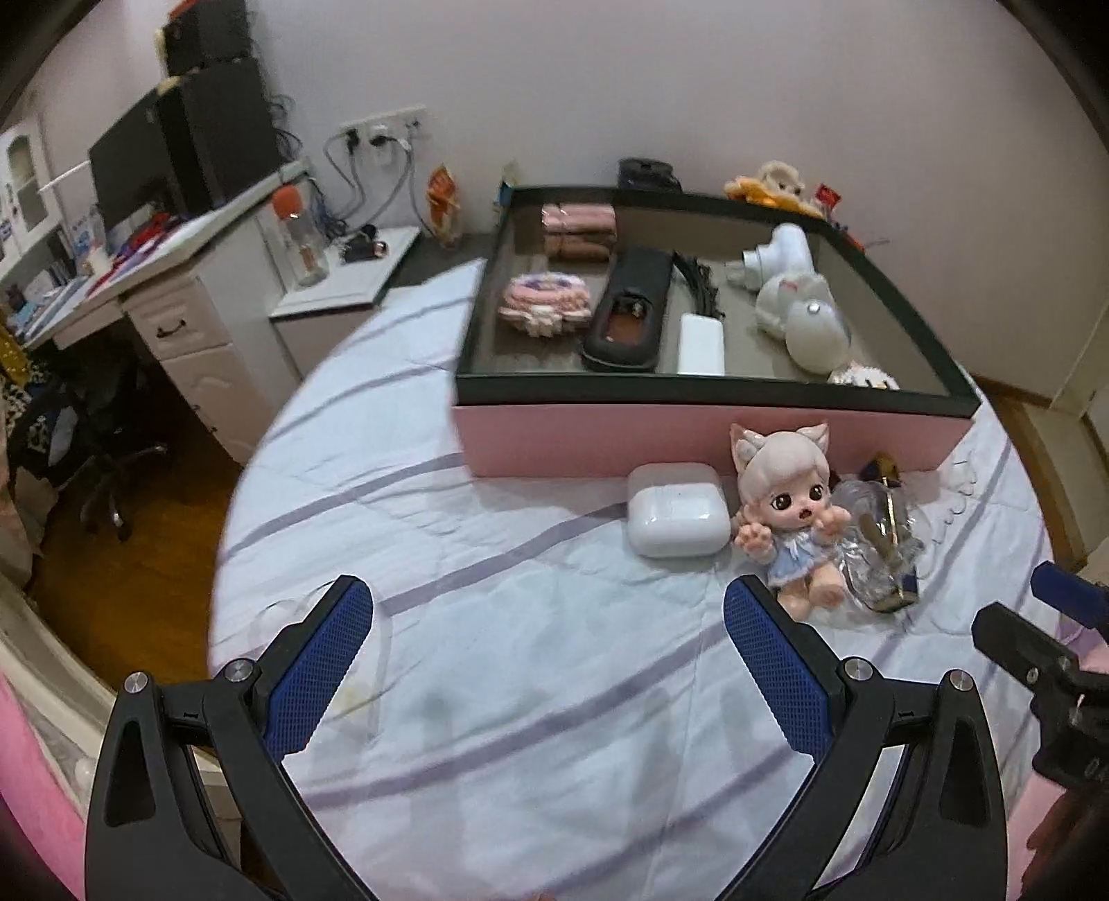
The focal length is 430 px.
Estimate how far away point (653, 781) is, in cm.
11.3
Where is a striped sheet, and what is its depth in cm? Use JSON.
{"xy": [486, 666], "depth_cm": 14.2}
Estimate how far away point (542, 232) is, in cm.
31.6
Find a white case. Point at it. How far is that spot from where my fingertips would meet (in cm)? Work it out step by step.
Where the fingertips would meet: at (542, 566), depth ≈ 13.1 cm
White case: at (678, 510), depth ≈ 16.3 cm
Forward = object depth - fingertip depth = 16.3 - 13.1 = 3.2 cm
Right of the fingertips ≈ 5.4 cm
Down from the fingertips ≈ -1.3 cm
Total distance = sqrt(forward^2 + right^2 + down^2) = sqrt(3.2^2 + 5.4^2 + (-1.3)^2) = 6.4 cm
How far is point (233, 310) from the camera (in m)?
0.710
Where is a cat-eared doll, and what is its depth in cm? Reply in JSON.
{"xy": [787, 513], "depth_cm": 14.3}
